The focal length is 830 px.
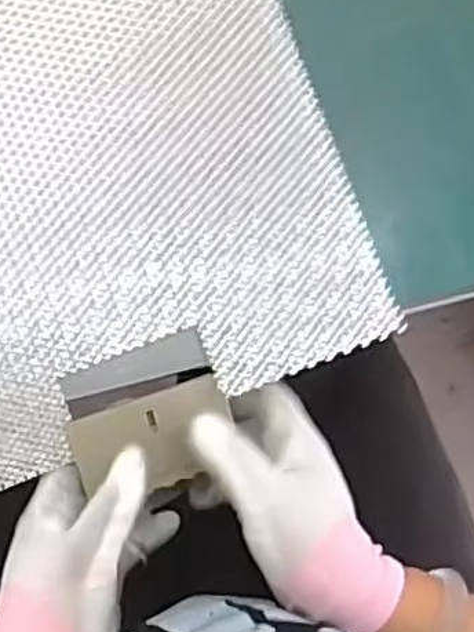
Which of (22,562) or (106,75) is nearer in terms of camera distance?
(22,562)

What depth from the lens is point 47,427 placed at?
40.4 cm

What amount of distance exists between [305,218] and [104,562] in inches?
8.05

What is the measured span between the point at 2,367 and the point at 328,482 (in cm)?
17.6

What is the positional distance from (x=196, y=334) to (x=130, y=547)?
0.127 metres

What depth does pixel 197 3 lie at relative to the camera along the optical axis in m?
0.445

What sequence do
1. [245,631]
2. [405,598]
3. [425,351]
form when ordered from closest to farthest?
[245,631] < [405,598] < [425,351]

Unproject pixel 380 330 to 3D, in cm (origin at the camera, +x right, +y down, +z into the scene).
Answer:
(7.3, 0.8, 43.6)

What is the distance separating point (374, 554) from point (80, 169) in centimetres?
24.5

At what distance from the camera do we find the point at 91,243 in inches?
16.56

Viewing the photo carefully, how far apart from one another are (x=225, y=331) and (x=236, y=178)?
0.260 ft

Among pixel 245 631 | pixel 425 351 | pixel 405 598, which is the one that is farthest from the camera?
pixel 425 351

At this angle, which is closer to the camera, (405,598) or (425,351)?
(405,598)

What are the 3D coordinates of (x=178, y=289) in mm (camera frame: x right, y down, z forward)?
(-30, -13, 427)

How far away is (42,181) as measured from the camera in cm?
42.2

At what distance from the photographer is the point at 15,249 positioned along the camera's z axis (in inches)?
16.26

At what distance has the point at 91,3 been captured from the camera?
44.6 cm

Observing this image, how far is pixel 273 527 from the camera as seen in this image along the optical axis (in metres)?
0.389

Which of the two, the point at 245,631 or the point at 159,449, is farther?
the point at 159,449

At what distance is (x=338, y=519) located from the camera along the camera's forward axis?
16.40 inches

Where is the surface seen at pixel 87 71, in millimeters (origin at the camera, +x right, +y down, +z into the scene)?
(-77, -124, 439)

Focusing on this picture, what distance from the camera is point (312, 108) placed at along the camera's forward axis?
17.73 inches

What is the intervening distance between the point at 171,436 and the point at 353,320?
11.1 centimetres
